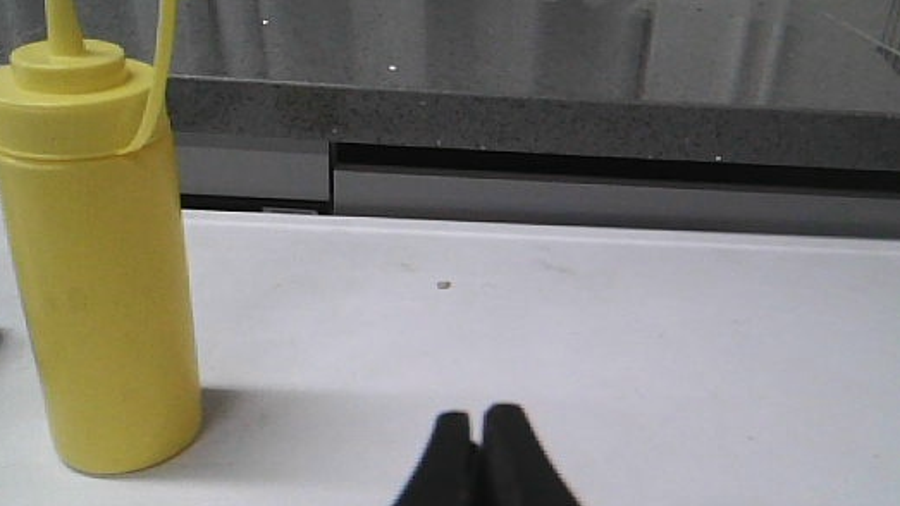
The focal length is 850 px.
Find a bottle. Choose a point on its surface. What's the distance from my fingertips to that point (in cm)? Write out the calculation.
Where the fingertips would meet: pixel (501, 474), depth ≈ 11.7 cm
Bottle: pixel (80, 140), depth ≈ 29.6 cm
Forward = object depth - fingertip depth = 29.6 - 11.7 = 17.9 cm
Right of the fingertips ≈ -14.1 cm
Down from the fingertips ≈ -6.7 cm
Total distance = sqrt(forward^2 + right^2 + down^2) = sqrt(17.9^2 + (-14.1)^2 + (-6.7)^2) = 23.8 cm
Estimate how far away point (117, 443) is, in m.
0.353
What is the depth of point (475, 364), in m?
0.448
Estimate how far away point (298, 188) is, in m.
0.597
